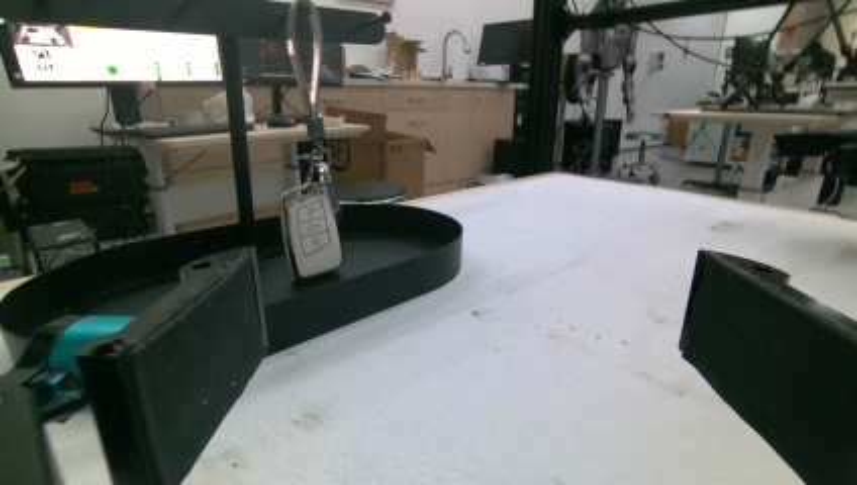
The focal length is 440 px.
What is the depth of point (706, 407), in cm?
20.0
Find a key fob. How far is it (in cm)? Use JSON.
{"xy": [310, 231], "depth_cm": 31.0}
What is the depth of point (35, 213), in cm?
216.5
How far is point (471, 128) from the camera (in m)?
3.540
